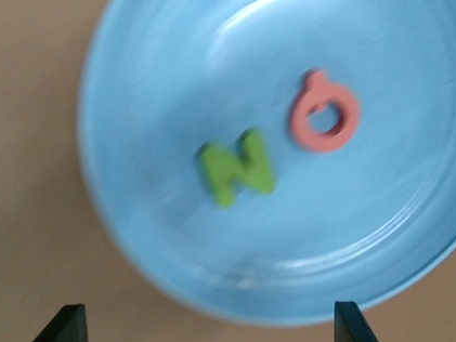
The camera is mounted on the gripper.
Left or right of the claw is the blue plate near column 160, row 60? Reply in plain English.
Looks like left.
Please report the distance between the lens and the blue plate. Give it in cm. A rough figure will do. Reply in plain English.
Approximately 18 cm.
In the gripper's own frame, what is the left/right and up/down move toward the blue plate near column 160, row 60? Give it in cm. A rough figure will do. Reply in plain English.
You'd move 2 cm left and 10 cm up.
